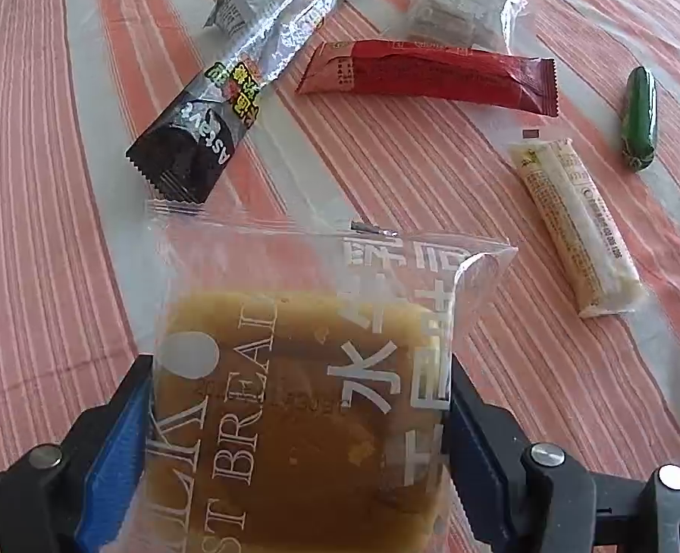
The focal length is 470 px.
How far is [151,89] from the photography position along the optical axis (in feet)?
0.779

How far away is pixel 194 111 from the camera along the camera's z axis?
0.620 ft

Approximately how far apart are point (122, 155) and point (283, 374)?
174mm

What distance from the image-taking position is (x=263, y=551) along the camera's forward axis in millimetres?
84

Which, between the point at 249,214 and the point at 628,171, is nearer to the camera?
the point at 249,214

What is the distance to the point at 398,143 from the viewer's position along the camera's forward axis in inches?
8.90

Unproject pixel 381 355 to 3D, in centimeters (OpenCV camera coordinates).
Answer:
(0.9, 1.7, 10.0)

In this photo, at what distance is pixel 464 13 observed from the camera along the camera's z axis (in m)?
0.252

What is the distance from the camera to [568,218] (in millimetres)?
192

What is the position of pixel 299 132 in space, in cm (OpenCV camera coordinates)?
(-2.0, -7.2, 22.6)

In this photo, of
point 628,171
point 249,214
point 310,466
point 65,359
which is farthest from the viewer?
point 628,171

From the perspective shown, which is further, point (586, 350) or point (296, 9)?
point (296, 9)

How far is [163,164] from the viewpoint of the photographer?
18.3 cm

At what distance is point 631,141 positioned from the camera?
0.219 m

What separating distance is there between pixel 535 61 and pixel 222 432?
0.233m

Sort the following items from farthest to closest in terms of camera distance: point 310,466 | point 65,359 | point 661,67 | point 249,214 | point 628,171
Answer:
1. point 661,67
2. point 628,171
3. point 249,214
4. point 65,359
5. point 310,466

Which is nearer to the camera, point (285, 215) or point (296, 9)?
point (285, 215)

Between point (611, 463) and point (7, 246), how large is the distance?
289 millimetres

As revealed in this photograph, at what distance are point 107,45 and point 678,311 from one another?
0.376 metres

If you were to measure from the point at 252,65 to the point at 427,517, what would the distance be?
209 millimetres

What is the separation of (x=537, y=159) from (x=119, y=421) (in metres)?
0.208

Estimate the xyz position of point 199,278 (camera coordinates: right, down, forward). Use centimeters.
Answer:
(-3.4, 0.1, 10.9)

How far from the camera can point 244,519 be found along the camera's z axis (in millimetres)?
85
